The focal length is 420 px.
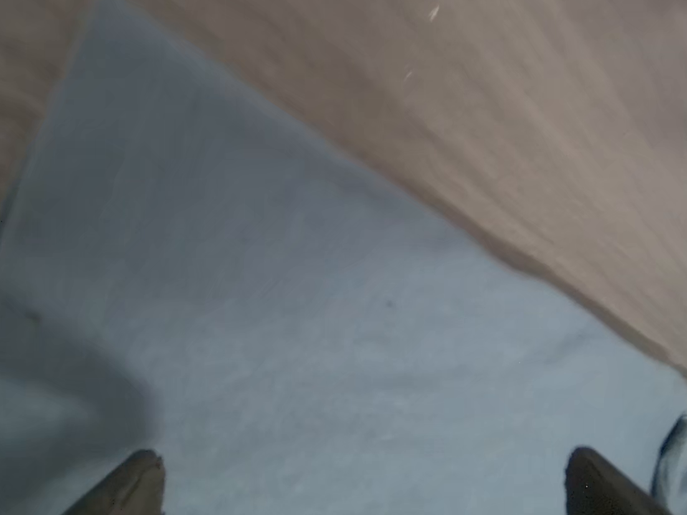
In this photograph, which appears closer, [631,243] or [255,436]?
[255,436]

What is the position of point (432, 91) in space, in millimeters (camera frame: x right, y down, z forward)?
(31, -53, 138)

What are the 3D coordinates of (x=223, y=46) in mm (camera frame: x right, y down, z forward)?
(-29, -49, 102)

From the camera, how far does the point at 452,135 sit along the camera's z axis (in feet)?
0.482

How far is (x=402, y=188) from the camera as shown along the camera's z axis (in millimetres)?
139

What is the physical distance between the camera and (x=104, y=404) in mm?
103

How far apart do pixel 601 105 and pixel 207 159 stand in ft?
0.609

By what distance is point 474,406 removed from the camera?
0.175 meters

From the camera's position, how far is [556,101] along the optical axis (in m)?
0.174

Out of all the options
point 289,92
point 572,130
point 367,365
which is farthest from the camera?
point 572,130

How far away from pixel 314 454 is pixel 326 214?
0.073m

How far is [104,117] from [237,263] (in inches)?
1.74

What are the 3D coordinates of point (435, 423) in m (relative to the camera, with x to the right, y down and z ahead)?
(0.036, 0.060, 0.164)

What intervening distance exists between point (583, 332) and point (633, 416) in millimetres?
98

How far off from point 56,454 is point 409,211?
11.3 cm

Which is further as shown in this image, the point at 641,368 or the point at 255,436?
the point at 641,368

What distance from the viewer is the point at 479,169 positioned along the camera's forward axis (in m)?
0.156

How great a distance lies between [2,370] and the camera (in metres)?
0.092

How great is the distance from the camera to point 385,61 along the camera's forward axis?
5.00 inches

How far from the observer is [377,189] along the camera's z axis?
0.438 feet

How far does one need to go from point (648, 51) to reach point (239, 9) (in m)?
0.217

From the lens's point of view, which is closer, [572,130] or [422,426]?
[422,426]

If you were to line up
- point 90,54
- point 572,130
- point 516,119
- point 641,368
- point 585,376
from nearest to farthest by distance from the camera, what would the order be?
point 90,54, point 516,119, point 572,130, point 585,376, point 641,368
